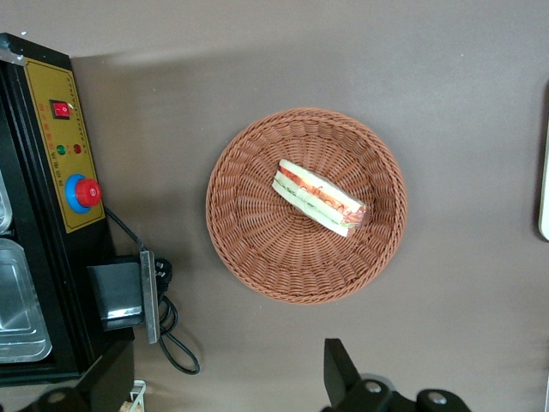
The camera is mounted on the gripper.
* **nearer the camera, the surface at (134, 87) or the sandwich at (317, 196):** sandwich at (317, 196)
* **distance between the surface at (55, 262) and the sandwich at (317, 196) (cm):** 36
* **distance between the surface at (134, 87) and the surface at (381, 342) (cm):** 60
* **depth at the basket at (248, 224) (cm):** 54
